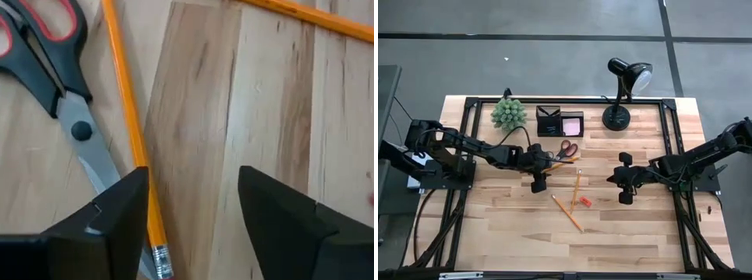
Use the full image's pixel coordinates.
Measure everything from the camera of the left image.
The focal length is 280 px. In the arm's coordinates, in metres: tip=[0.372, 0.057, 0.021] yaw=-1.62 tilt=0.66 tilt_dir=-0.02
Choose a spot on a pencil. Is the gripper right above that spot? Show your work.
Pencil: at (129, 112)
Where the gripper would land: (195, 192)
Error right in the picture ≈ -0.034 m
Error up in the picture ≈ 0.040 m
Picture right, in the arm's axes = (cos(yaw), sin(yaw)) = (cos(-1.62), sin(-1.62)) = (-0.049, -0.999)
Picture up, in the arm's axes = (-sin(yaw), cos(yaw)) = (0.999, -0.049)
Move = error right * picture right + error up * picture up = -0.034 * (-0.049, -0.999) + 0.040 * (0.999, -0.049) = (0.042, 0.032) m
New position = tip + move = (0.372, 0.057) + (0.042, 0.032) = (0.414, 0.089) m
Distance to move = sqrt(0.042^2 + 0.032^2) = 0.053 m
Lined up (within 0.02 m)? 0.053 >= 0.02, so no
